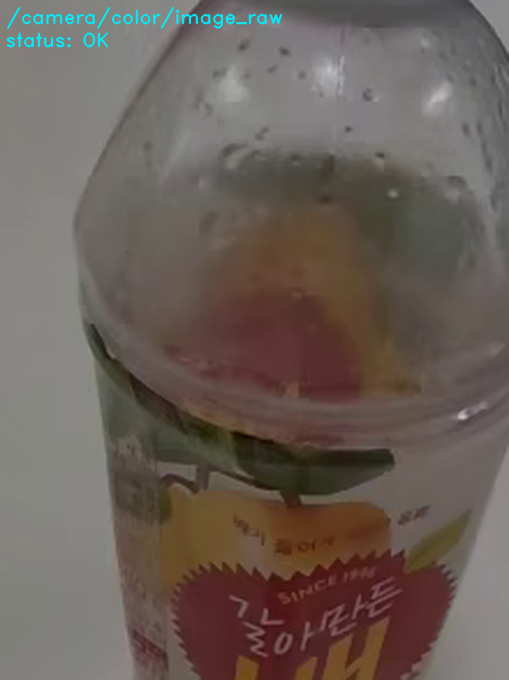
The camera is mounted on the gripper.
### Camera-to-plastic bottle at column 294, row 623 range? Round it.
~0.14 m

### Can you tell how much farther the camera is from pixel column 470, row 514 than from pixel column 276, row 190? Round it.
~0.04 m

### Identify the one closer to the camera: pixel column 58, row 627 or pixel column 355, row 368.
pixel column 355, row 368

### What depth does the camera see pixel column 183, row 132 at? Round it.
~0.11 m

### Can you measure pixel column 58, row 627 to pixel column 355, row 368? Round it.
~0.17 m

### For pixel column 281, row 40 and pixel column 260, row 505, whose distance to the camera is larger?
pixel column 260, row 505

